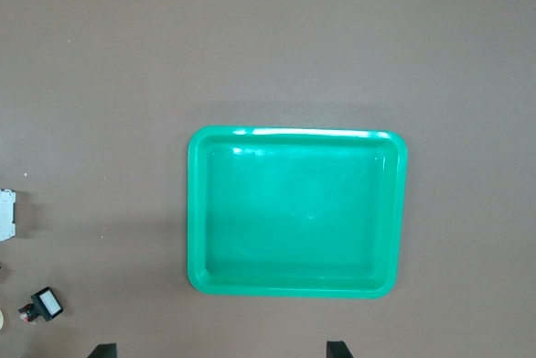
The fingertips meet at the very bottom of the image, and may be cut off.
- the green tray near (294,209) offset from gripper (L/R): 94mm to the right
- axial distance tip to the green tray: 412mm
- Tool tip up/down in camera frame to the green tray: up
